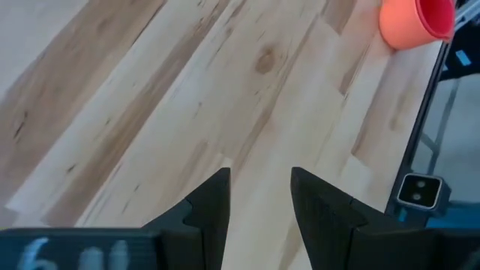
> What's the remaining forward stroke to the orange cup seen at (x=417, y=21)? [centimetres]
The orange cup seen at (x=417, y=21): 23.4 centimetres.
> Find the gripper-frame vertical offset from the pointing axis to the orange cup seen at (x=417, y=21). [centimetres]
The gripper should go 8.9 centimetres up.
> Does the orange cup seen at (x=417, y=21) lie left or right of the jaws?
Right.
